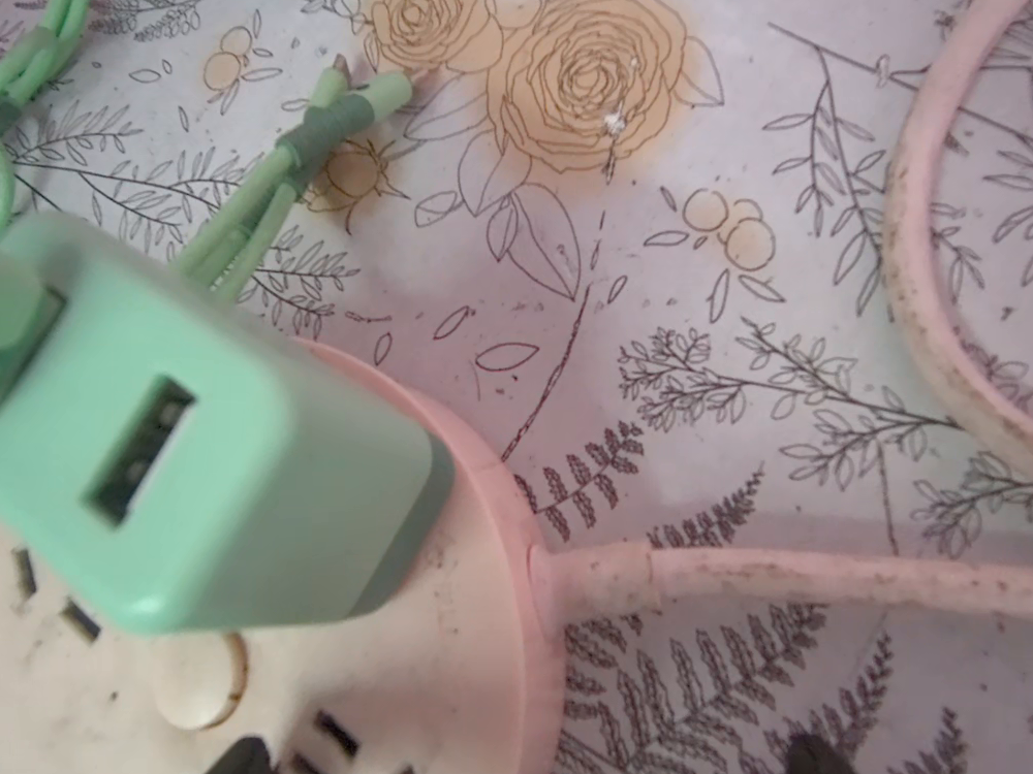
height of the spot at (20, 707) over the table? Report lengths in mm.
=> Approximately 34 millimeters.
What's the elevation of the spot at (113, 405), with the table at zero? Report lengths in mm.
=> Approximately 70 millimeters.
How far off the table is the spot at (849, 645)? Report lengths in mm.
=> Approximately 0 millimeters.
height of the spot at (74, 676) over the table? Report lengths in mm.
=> Approximately 35 millimeters.
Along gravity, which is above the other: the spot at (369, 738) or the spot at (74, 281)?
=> The spot at (74, 281).
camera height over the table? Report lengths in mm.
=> Approximately 127 millimeters.
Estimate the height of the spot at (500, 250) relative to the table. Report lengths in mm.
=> Approximately 0 millimeters.
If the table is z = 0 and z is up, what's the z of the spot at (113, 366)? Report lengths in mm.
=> Approximately 70 millimeters.
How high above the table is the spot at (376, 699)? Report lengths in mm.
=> Approximately 34 millimeters.
